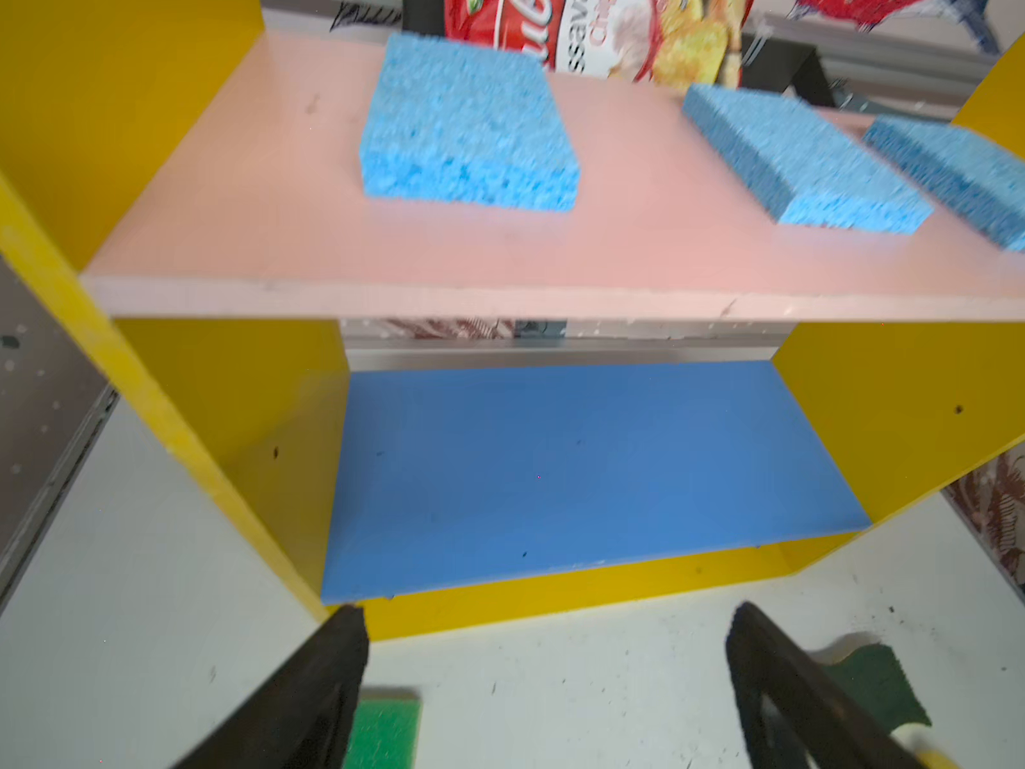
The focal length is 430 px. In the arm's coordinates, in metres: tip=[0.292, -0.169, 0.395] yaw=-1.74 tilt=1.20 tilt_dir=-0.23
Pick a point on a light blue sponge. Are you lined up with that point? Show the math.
Light blue sponge: at (462, 137)
Going straight down, the gripper lands at: (468, 752)
Offset right in the image ≈ -0.034 m
Offset up in the image ≈ 0.141 m
Image right, in the arm's axes = (cos(yaw), sin(yaw)) = (cos(-1.74), sin(-1.74)) = (-0.168, -0.986)
Image up, in the arm's axes = (-sin(yaw), cos(yaw)) = (0.986, -0.168)
Move = offset right * image right + offset up * image up = -0.034 * (-0.168, -0.986) + 0.141 * (0.986, -0.168) = (0.145, 0.010) m
Target = tip + move = (0.292, -0.169) + (0.145, 0.010) = (0.437, -0.159) m
Distance to move = sqrt(0.145^2 + 0.010^2) = 0.145 m
Lined up (within 0.02 m)? 0.145 >= 0.02, so no
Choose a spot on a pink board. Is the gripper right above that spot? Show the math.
Pink board: at (253, 231)
Going straight down, the gripper lands at: (468, 752)
Offset right in the image ≈ -0.091 m
Offset up in the image ≈ 0.093 m
Image right, in the arm's axes = (cos(yaw), sin(yaw)) = (cos(-1.74), sin(-1.74)) = (-0.168, -0.986)
Image up, in the arm's axes = (-sin(yaw), cos(yaw)) = (0.986, -0.168)
Move = offset right * image right + offset up * image up = -0.091 * (-0.168, -0.986) + 0.093 * (0.986, -0.168) = (0.107, 0.074) m
Target = tip + move = (0.292, -0.169) + (0.107, 0.074) = (0.399, -0.095) m
Distance to move = sqrt(0.107^2 + 0.074^2) = 0.130 m
Lined up (within 0.02 m)? 0.130 >= 0.02, so no
